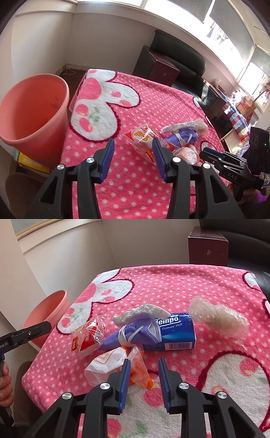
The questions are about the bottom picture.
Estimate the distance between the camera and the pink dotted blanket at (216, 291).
23.5 centimetres
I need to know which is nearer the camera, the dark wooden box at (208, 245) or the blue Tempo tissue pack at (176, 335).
the blue Tempo tissue pack
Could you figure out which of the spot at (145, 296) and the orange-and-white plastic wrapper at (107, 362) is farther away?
the spot at (145, 296)
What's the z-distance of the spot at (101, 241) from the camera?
117.4 centimetres
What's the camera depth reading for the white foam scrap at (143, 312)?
16.4 centimetres
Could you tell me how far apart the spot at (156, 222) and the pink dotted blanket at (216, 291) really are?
114.3 centimetres
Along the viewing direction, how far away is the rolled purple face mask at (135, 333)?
16.0 centimetres
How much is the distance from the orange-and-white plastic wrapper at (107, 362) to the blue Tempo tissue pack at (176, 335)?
9.3 centimetres
